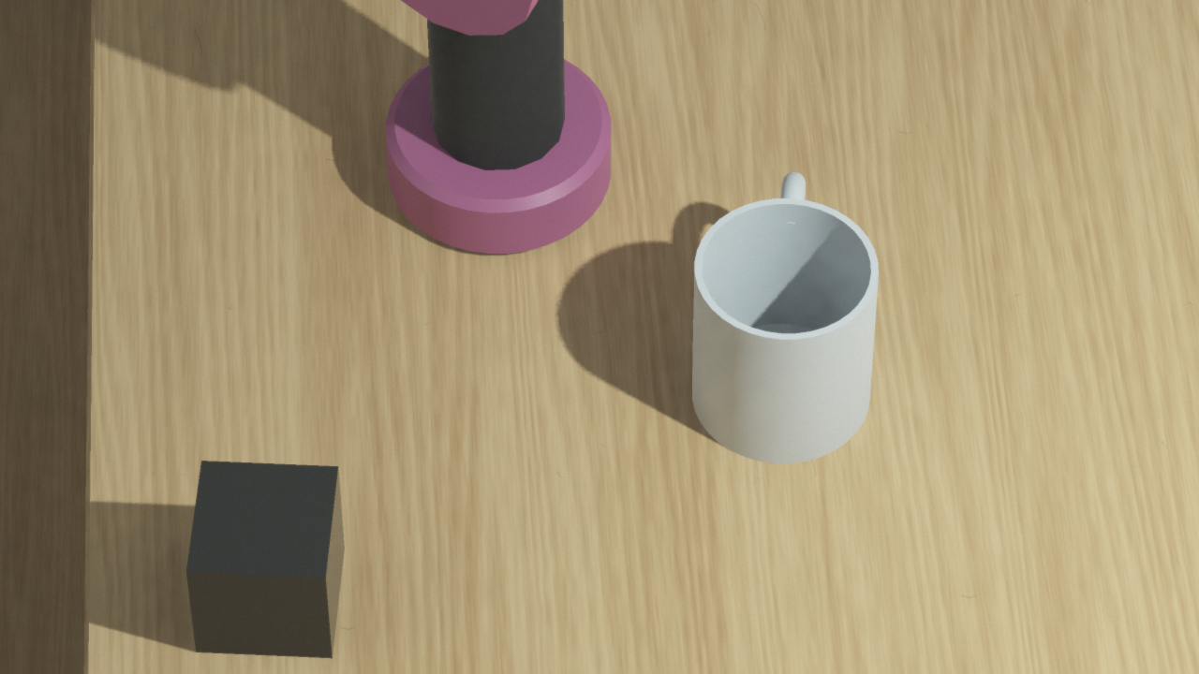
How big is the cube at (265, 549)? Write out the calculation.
Real span ≈ 7.7 cm
Edge pixels: (261, 654), (269, 463)
Apparent span = √((269 - 261)² + (654 - 463)²) = 191 px
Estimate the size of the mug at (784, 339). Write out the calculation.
Real span ≈ 12.1 cm
Edge pixels: (782, 463), (788, 173)
Apparent span = √((788 - 782)² + (463 - 173)²) = 290 px
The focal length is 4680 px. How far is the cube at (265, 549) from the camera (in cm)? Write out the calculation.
Distance from the camera = focal length · real span / apparent span = 4680 · 7.7 / 191 = 188.7 cm
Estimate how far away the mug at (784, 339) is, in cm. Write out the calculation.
Distance from the camera = focal length · real span / apparent span = 4680 · 12.1 / 290 = 195.3 cm
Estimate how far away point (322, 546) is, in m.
1.85
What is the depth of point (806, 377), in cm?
190.0
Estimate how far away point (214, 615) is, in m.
1.86
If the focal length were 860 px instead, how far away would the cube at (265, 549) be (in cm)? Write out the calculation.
Distance from the camera = focal length · real span / apparent span = 860 · 7.7 / 191 = 34.7 cm
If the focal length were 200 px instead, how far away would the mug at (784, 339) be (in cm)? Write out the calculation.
Distance from the camera = focal length · real span / apparent span = 200 · 12.1 / 290 = 8.3 cm
